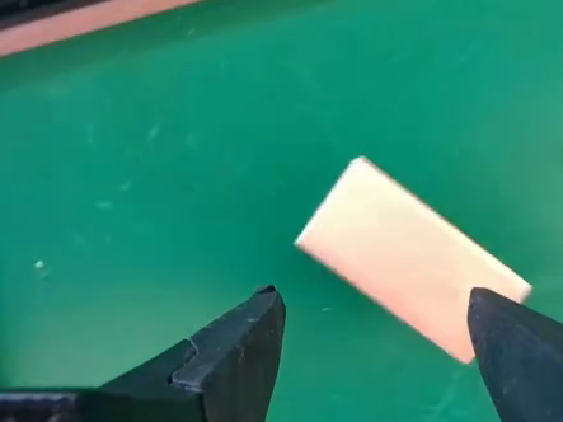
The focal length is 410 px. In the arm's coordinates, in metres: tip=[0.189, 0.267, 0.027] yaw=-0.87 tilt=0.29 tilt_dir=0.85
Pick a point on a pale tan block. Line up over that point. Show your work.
Pale tan block: pixel (413, 275)
Going straight down, the gripper lands at: (376, 291)
Gap right in the image: about 0.011 m
Gap up in the image: about 0.005 m
Image right, in the arm's axes = (cos(yaw), sin(yaw)) = (cos(-0.87), sin(-0.87)) = (0.645, -0.764)
Image up, in the arm's axes = (-sin(yaw), cos(yaw)) = (0.764, 0.645)
Move = gap right * image right + gap up * image up = 0.011 * (0.645, -0.764) + 0.005 * (0.764, 0.645) = (0.011, -0.005) m
New position = tip + move = (0.189, 0.267) + (0.011, -0.005) = (0.200, 0.262) m
Distance to move = sqrt(0.011^2 + (-0.005)^2) = 0.012 m
Lined up before moving (within 0.02 m)? 0.012 < 0.02, so yes
